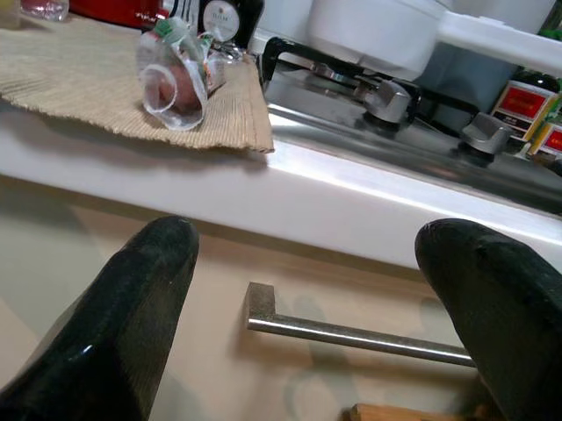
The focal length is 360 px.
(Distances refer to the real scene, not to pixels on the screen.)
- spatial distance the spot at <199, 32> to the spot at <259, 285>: 47.5 cm
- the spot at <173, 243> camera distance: 8.4 cm
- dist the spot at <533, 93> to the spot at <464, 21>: 15.7 cm
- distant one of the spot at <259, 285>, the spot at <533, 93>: the spot at <533, 93>
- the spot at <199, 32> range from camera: 55.3 cm
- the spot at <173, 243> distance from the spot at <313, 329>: 15.2 cm
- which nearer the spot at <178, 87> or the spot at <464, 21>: the spot at <178, 87>
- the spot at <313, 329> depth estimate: 21.3 cm
